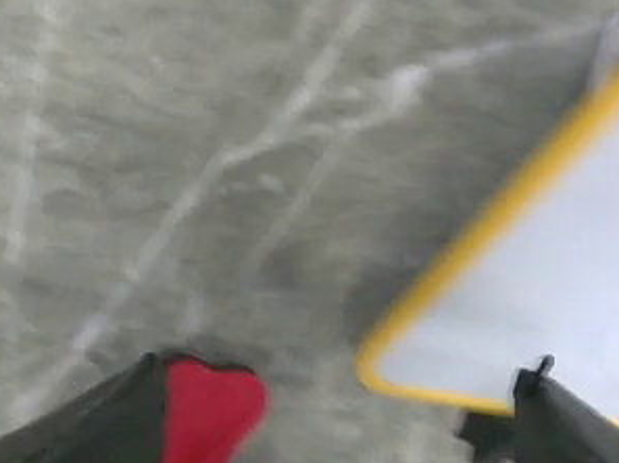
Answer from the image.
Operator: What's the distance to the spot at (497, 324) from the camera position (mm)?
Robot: 242 millimeters
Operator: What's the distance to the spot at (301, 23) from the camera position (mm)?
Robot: 262 millimeters
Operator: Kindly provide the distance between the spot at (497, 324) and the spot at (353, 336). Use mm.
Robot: 64 millimeters
